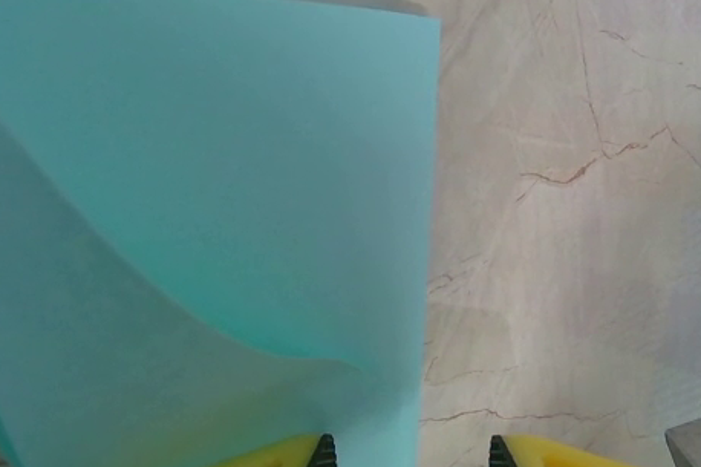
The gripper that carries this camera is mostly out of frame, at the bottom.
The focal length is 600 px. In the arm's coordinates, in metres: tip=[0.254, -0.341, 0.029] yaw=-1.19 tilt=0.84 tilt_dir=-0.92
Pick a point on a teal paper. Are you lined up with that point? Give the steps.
Teal paper: at (178, 178)
Going straight down, the gripper lands at: (362, 437)
Gap right in the picture ≈ -0.028 m
Gap up in the picture ≈ 0.047 m
Picture right, in the arm's axes = (cos(yaw), sin(yaw)) = (cos(-1.19), sin(-1.19)) = (0.372, -0.928)
Picture up, in the arm's axes = (-sin(yaw), cos(yaw)) = (0.928, 0.372)
Move = gap right * picture right + gap up * picture up = -0.028 * (0.372, -0.928) + 0.047 * (0.928, 0.372) = (0.033, 0.043) m
Target = tip + move = (0.254, -0.341) + (0.033, 0.043) = (0.287, -0.298) m
Length of the move = sqrt(0.033^2 + 0.043^2) = 0.054 m
Lined up (within 0.02 m)? 0.054 >= 0.02, so no
